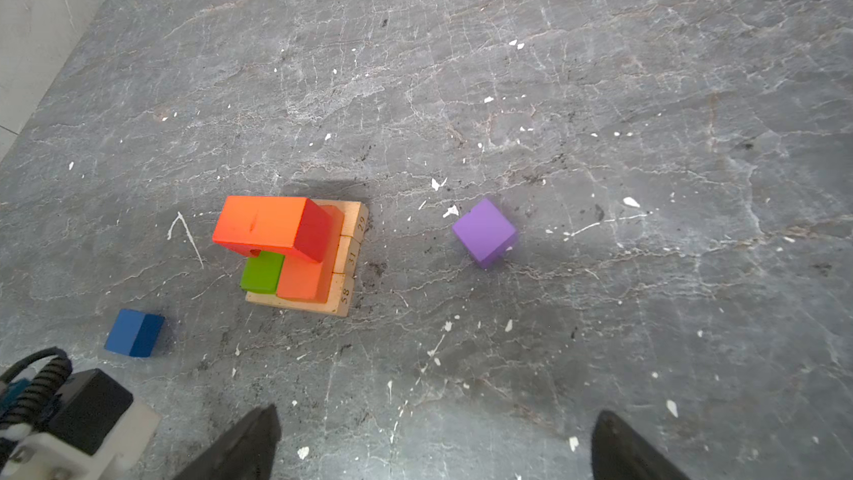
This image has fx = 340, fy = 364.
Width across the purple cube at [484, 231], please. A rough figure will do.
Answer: ~3 centimeters
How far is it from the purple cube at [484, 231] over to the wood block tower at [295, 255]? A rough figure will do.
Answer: ~11 centimeters
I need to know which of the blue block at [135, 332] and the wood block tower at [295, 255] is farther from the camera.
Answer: the blue block
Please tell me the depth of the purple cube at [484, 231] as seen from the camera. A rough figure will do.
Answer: ~21 centimeters
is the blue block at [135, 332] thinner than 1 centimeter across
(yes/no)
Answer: no
